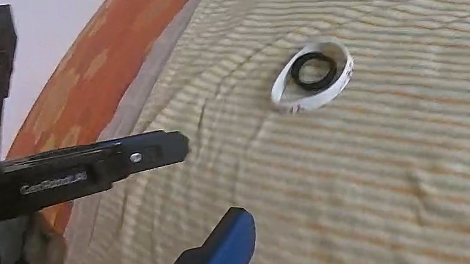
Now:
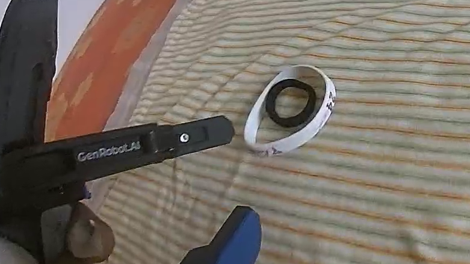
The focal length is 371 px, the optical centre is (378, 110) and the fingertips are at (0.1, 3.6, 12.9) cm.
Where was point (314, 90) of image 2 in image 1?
[335, 62]
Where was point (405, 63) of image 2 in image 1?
[413, 44]
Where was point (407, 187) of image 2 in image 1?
[413, 138]
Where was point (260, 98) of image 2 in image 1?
[285, 68]
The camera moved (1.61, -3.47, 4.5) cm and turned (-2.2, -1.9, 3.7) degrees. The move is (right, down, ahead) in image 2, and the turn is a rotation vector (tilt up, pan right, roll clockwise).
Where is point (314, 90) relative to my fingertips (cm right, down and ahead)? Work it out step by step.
In image 1: (335, 62)
Lens distortion: small
Corrected for the turn = (335, 62) rotated by (2.2, 1.9, -3.7) degrees = (344, 50)
Shift in y = 50 - 90 = -40 px
Pixels from centre = 50 - 110 = -60 px
Depth = (focal length * move down - pixels from centre * move ahead) / shift = (371 * (-3.47) - (-60) * 4.5) / (-40) = (-1287.37 - (-270)) / (-40) = -1017.37 / (-40) = 25.4 cm
Right of the camera = (x - centre x) * depth / focal length = (314 - 378) * 25.4 / 371 = -4.4 cm
Down from the camera = (y - centre y) * depth / focal length = (90 - 110) * 25.4 / 371 = -1.4 cm
Offset = (right, down, depth) - fingertips = (-4.4, -1.4, 25.4) - (0.1, 3.6, 12.9) = (-4.5, -5.0, 12.5) cm
Between the fingers? no
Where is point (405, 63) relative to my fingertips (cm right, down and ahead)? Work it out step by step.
In image 1: (413, 44)
Lens distortion: small
Corrected for the turn = (413, 44) rotated by (2.2, 1.9, -3.7) degrees = (421, 26)
Shift in y = 26 - 63 = -37 px
Pixels from centre = 26 - 110 = -84 px
Depth = (focal length * move down - pixels from centre * move ahead) / shift = (371 * (-3.47) - (-84) * 4.5) / (-37) = (-1287.37 - (-378)) / (-37) = -909.37 / (-37) = 24.6 cm
Right of the camera = (x - centre x) * depth / focal length = (405 - 378) * 24.6 / 371 = 1.8 cm
Down from the camera = (y - centre y) * depth / focal length = (63 - 110) * 24.6 / 371 = -3.1 cm
Offset = (right, down, depth) - fingertips = (1.8, -3.1, 24.6) - (0.1, 3.6, 12.9) = (1.7, -6.7, 11.7) cm
Between the fingers? no
